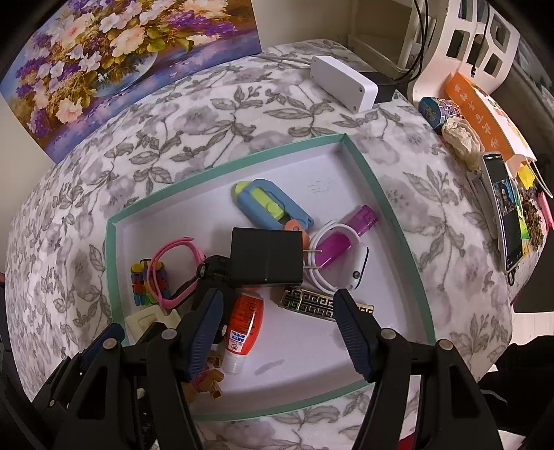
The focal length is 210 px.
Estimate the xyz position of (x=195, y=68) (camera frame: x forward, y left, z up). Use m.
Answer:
(0.299, 0.159, 0.335)

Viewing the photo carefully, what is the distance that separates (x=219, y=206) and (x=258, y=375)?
0.556 feet

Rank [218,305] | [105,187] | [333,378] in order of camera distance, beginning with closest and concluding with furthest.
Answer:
1. [218,305]
2. [333,378]
3. [105,187]

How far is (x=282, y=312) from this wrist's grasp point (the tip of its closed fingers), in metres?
0.057

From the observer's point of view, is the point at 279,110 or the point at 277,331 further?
the point at 279,110

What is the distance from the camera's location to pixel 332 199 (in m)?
0.204

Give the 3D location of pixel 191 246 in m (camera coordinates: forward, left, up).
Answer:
(0.180, 0.076, -0.007)

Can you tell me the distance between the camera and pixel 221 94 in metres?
0.269

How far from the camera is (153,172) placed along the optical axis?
23.6 cm

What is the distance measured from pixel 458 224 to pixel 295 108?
0.259 meters

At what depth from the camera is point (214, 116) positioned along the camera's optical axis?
0.840 ft

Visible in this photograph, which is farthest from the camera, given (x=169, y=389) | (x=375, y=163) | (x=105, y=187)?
(x=105, y=187)

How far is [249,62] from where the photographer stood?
299mm

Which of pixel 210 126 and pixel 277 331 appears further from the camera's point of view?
pixel 210 126

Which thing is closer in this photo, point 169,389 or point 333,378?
point 169,389

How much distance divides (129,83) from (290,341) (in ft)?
1.680

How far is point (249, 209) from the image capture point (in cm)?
19.2

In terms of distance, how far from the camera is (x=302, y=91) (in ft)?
0.850

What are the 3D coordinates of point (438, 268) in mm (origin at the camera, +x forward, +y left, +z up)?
(176, -173, -32)

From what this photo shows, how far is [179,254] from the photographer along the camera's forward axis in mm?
201

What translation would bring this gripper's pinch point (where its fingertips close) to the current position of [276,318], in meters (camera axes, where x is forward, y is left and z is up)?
(0.048, 0.001, -0.034)

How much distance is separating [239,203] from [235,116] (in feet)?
0.479

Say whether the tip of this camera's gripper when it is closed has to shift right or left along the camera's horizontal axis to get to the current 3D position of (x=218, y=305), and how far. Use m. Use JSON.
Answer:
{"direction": "left", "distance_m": 0.033}

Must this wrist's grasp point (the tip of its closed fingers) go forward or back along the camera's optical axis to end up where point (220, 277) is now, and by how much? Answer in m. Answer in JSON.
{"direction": "forward", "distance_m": 0.040}

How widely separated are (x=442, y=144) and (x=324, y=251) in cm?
25.9

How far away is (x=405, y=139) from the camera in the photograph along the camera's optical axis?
224 mm

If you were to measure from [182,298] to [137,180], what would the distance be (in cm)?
18.3
